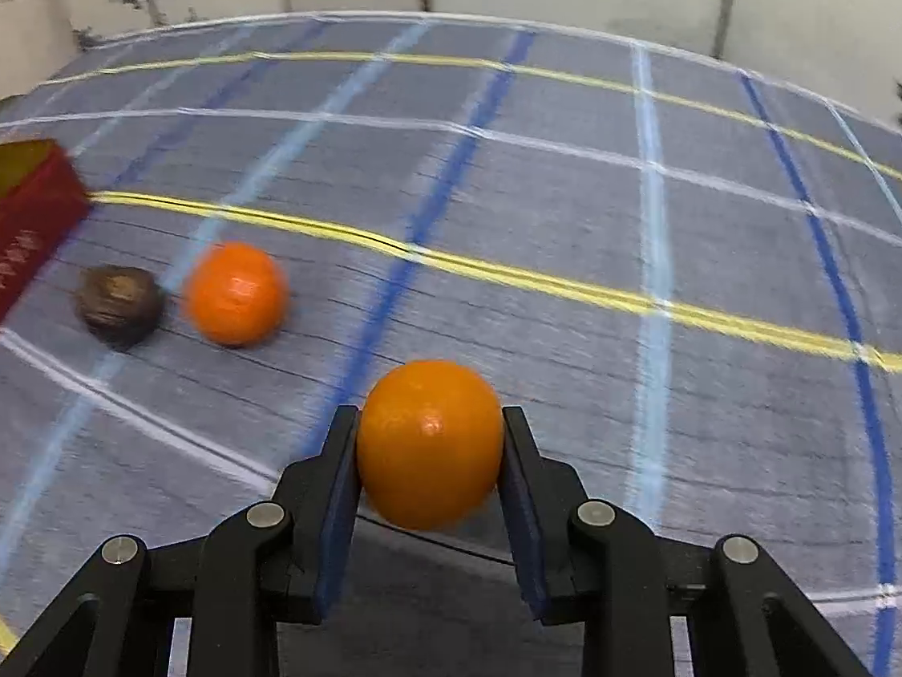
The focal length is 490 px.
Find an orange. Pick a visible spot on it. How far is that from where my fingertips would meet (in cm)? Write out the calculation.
Where the fingertips would meet: at (430, 429), depth ≈ 12.9 cm
Orange: at (428, 445), depth ≈ 9.5 cm
Ahead = object depth - fingertip depth = 9.5 - 12.9 = -3.4 cm
Right of the fingertips ≈ -0.1 cm
Down from the fingertips ≈ -0.6 cm
Distance = √(ahead² + right² + down²) = √((-3.4)² + (-0.1)² + (-0.6)²) = 3.5 cm
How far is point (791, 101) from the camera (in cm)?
32.7
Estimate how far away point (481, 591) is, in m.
0.117
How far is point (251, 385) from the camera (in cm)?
16.6
